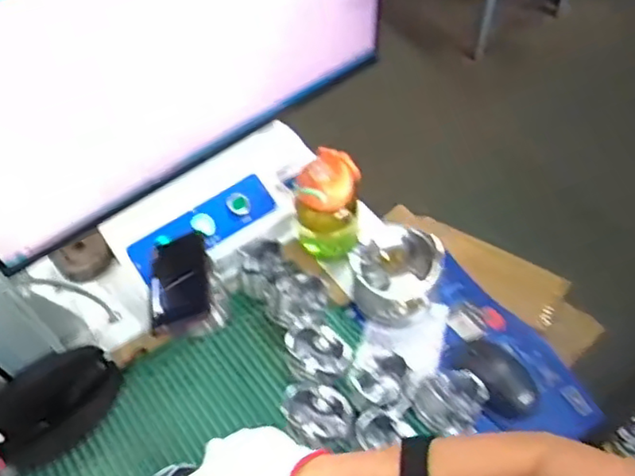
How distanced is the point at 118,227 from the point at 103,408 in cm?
25.1

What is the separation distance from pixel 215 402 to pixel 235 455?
7.55 inches

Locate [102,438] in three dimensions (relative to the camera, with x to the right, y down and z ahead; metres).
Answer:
(-0.261, 0.244, 0.757)

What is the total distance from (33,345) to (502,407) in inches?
22.28

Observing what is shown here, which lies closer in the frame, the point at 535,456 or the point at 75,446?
the point at 535,456

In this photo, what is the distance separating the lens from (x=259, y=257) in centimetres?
86.6

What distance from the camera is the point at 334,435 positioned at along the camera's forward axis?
2.322 ft

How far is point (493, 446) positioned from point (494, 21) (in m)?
2.04

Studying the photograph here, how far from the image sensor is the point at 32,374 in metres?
0.76

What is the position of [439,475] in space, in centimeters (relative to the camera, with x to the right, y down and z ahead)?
(9.5, 18.5, 48.7)

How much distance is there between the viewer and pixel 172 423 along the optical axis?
2.494 feet

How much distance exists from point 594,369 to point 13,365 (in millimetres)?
1276

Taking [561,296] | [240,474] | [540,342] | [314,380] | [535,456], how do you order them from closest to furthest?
[535,456]
[240,474]
[314,380]
[540,342]
[561,296]

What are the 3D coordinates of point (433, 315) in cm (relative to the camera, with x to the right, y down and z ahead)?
(15.8, 10.5, 84.2)

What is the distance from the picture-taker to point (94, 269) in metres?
0.91

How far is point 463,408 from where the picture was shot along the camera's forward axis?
0.73 m

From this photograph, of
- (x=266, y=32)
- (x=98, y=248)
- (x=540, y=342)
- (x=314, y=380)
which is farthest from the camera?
(x=98, y=248)

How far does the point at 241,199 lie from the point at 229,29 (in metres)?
0.28

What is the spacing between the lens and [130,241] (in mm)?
873

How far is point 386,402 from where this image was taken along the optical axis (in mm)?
748

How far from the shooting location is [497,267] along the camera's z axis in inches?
69.93

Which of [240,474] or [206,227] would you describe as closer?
[240,474]

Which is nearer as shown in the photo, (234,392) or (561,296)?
(234,392)
